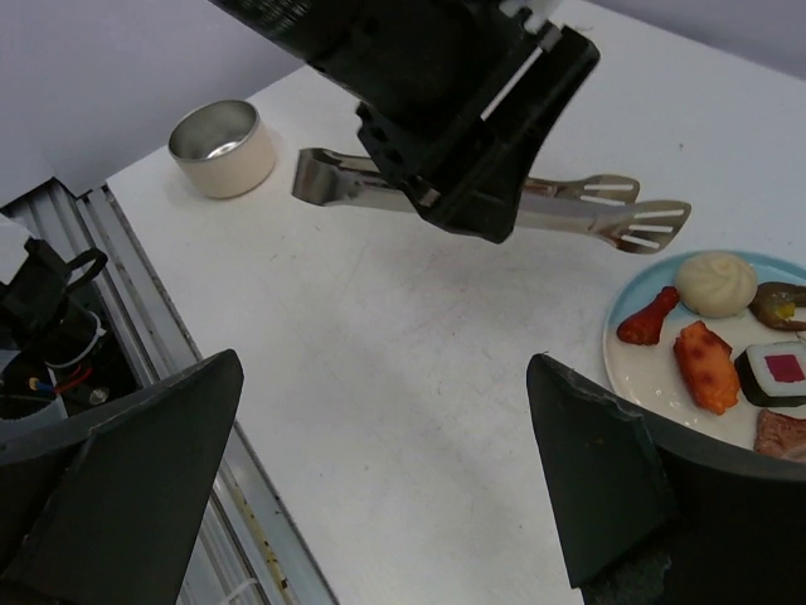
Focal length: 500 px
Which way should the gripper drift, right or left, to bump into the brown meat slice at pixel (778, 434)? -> right
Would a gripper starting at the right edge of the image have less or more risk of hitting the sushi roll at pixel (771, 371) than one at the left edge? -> more
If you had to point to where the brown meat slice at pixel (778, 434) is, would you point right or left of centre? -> right
